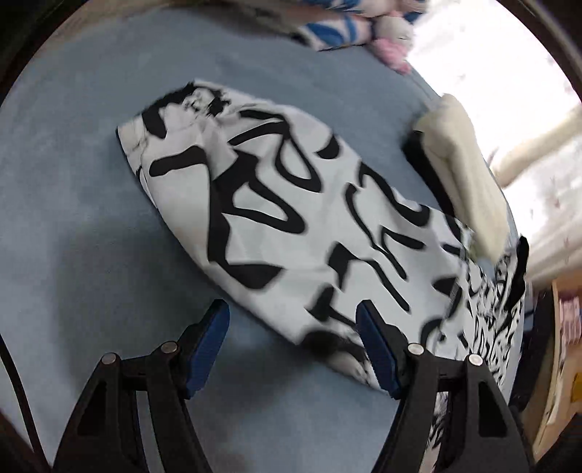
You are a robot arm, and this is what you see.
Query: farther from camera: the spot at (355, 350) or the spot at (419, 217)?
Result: The spot at (419, 217) is deeper.
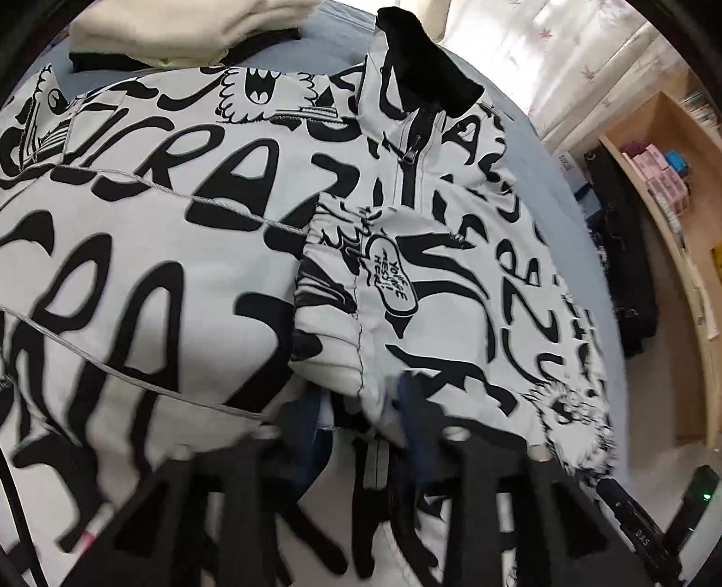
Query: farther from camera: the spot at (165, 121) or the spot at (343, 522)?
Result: The spot at (165, 121) is deeper.
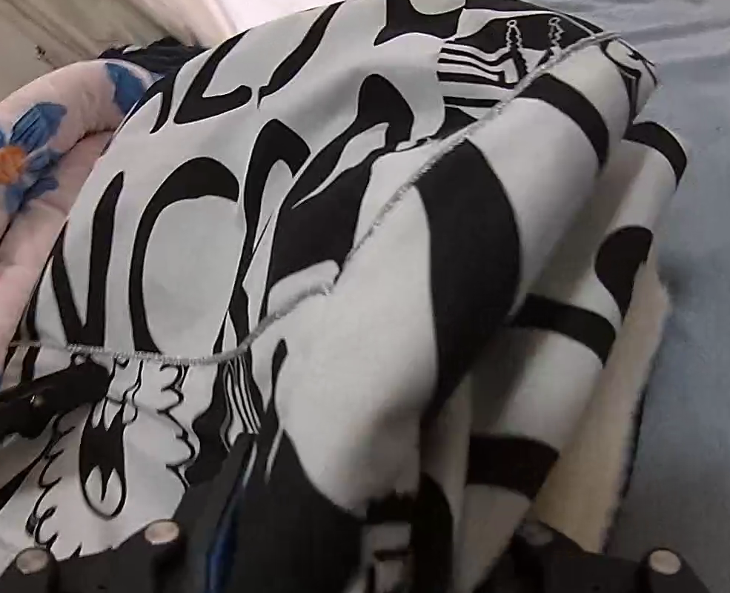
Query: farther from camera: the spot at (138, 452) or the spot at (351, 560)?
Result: The spot at (138, 452) is deeper.
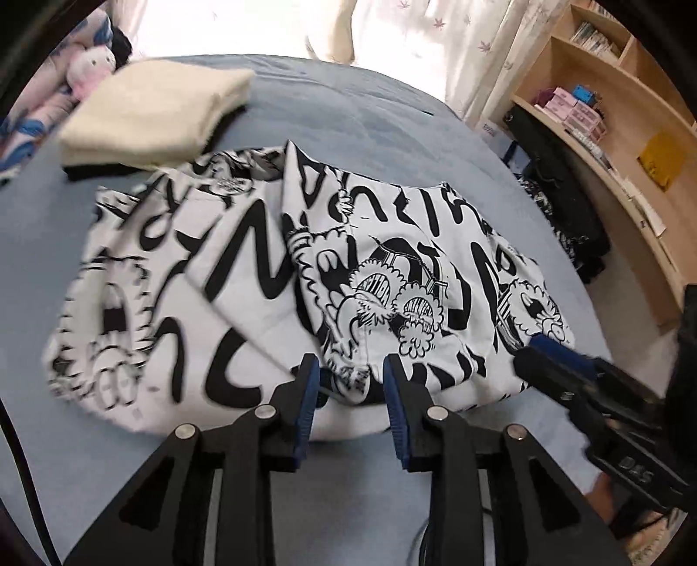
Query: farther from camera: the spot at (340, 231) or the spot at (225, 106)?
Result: The spot at (225, 106) is deeper.
